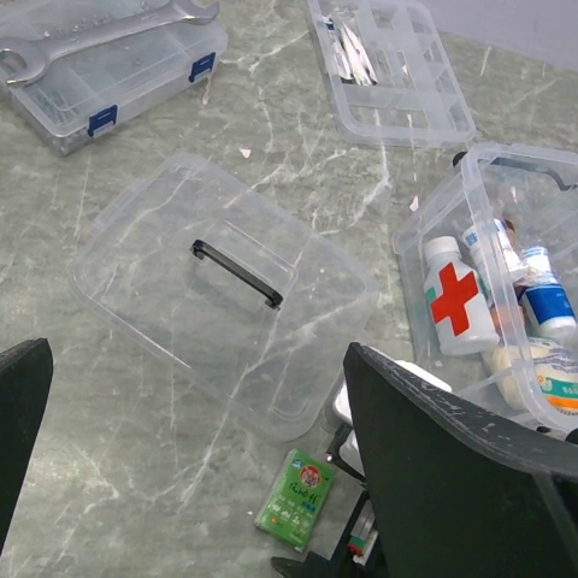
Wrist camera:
If the picture were gradually cropped from its left side, which of the lid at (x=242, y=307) or the spanner would survive longer?
[A] the lid
[B] the spanner
=> [A]
A vertical partition drawn in the image halfway between the white bottle at (x=458, y=306) and the lid splits the picture in two. Which part holds the white bottle at (x=458, y=306): left or right?
[A] right
[B] left
=> [A]
Shifting my gaze from the spanner to the white bottle at (x=458, y=306) in this shot, do my eyes move left or right?
[A] left
[B] right
=> [B]
If the robot collected items in top-down order as shown in the photo, which of the spanner or the white bottle at (x=458, y=306) would be collected earlier?
[A] the spanner
[B] the white bottle
=> [A]
